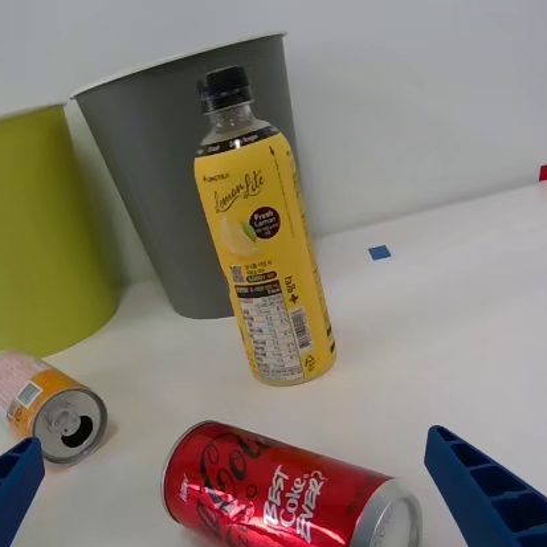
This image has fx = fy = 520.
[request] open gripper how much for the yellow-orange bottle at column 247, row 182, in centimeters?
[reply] around 6.0 centimeters
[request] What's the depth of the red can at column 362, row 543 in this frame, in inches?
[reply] around 6.9 inches
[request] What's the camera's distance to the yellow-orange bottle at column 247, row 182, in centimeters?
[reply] around 30.6 centimeters
